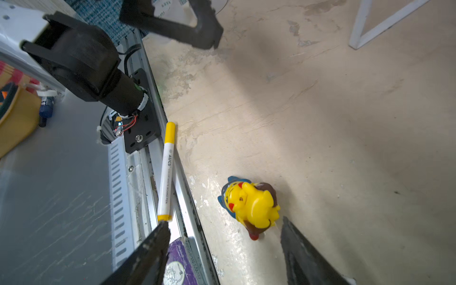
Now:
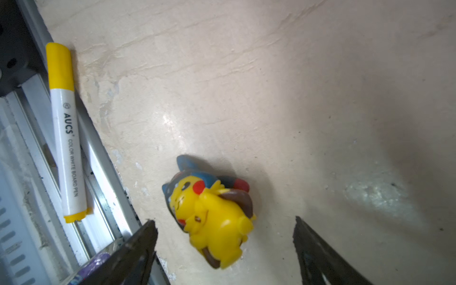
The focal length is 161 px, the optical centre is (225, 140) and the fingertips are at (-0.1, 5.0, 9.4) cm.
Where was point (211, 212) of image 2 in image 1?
[249, 195]
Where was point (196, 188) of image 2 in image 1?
[240, 184]
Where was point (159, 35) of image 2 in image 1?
[221, 113]
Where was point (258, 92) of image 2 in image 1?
[278, 136]
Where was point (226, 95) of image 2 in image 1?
[259, 139]
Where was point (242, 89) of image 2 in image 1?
[268, 135]
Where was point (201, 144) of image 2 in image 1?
[244, 169]
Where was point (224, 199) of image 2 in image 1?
[257, 189]
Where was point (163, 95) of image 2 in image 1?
[221, 142]
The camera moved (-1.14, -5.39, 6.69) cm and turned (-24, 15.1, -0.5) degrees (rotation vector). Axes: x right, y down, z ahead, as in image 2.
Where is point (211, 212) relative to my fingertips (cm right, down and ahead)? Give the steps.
In image 1: (249, 195)
Lens distortion: small
With the camera's turn undone = (249, 195) rotated by (24, -15.1, 0.5) degrees = (205, 125)
Disparity in y = 125 - 212 = -87 px
Pixels from centre = 125 - 140 = -15 px
Depth = (focal length * move down - pixels from centre * move ahead) / disparity = (161 * (-5.39) - (-15) * 6.69) / (-87) = (-867.79 - (-100.35)) / (-87) = -767.44 / (-87) = 8.8 cm
Right of the camera: about -0.8 cm
Down from the camera: about 3.7 cm
Offset = (right, down, depth) - fingertips = (-0.8, 3.7, 8.8) - (-0.1, 5.0, 9.4) = (-0.7, -1.3, -0.6) cm
Between the fingers? maybe
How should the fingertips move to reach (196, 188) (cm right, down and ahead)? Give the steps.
In image 1: (240, 184)
Lens distortion: small
With the camera's turn undone = (240, 184) rotated by (24, -15.1, 0.5) degrees = (197, 115)
Disparity in y = 115 - 188 = -73 px
Pixels from centre = 115 - 140 = -25 px
Depth = (focal length * move down - pixels from centre * move ahead) / disparity = (161 * (-5.39) - (-25) * 6.69) / (-73) = (-867.79 - (-167.25)) / (-73) = -700.54 / (-73) = 9.6 cm
Right of the camera: about -1.7 cm
Down from the camera: about 2.7 cm
Offset = (right, down, depth) - fingertips = (-1.7, 2.7, 9.6) - (-0.1, 5.0, 9.4) = (-1.6, -2.3, 0.2) cm
Between the fingers? no
